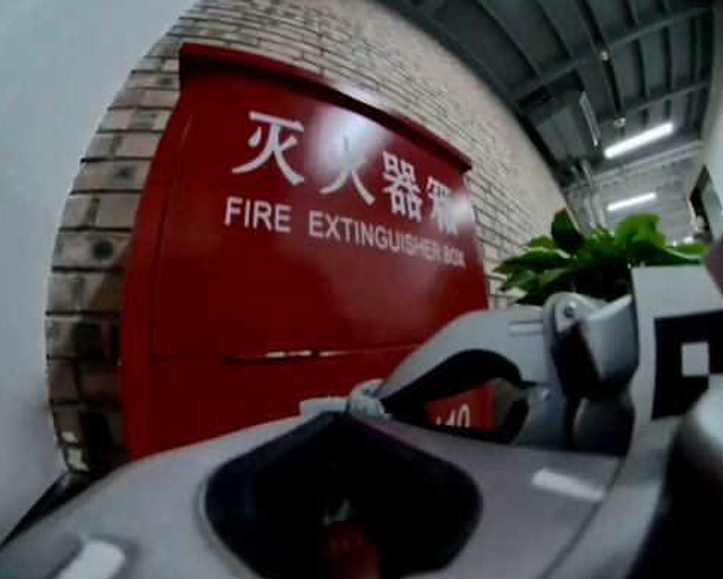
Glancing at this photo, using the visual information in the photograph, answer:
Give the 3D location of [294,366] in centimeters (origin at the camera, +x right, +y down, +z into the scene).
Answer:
(-3.9, 4.5, 12.3)

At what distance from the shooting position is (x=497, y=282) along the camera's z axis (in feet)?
2.419

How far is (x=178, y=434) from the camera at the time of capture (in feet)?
0.260

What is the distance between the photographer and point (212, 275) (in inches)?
4.11

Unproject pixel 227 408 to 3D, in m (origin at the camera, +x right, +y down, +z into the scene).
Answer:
(-0.070, 0.064, 0.097)

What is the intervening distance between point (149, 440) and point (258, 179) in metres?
0.166

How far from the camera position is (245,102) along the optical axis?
13.0cm

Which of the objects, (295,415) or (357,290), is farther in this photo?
(357,290)

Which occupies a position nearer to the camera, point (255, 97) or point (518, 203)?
point (255, 97)

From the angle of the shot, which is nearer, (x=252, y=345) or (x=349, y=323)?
(x=252, y=345)

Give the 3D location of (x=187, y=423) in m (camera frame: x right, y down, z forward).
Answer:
(-0.088, 0.070, 0.084)

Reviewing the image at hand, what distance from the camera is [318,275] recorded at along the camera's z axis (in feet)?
0.462

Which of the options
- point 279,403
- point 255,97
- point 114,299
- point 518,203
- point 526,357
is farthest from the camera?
point 518,203

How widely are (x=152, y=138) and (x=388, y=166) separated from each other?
0.380 m

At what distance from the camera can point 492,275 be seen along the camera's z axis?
2.380ft

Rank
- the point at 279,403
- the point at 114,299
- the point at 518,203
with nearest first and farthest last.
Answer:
the point at 279,403 → the point at 114,299 → the point at 518,203

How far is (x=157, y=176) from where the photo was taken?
0.092m

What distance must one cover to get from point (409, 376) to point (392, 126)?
0.246m

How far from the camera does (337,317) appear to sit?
0.145 metres

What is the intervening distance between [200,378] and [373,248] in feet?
0.469

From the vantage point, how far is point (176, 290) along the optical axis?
93 mm

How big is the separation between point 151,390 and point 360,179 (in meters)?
0.201

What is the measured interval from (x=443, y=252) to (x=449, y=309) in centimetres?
5.7
